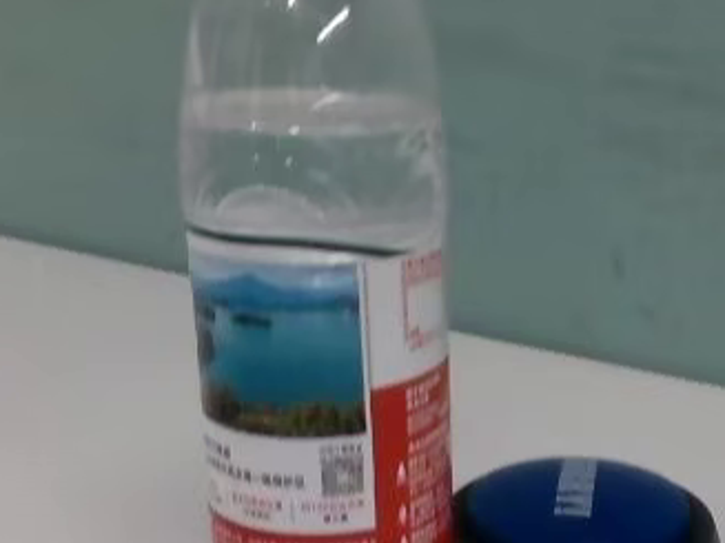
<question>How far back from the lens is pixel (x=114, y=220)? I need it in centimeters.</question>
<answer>~82.3 cm</answer>
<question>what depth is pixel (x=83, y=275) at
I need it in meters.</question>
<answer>~0.786 m</answer>
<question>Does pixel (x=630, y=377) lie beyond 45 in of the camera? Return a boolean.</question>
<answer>false</answer>
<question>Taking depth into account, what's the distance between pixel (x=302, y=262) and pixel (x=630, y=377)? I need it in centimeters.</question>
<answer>~32.5 cm</answer>
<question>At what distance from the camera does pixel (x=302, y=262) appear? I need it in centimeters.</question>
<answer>~29.9 cm</answer>
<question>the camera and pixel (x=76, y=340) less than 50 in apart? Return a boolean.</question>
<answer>true</answer>
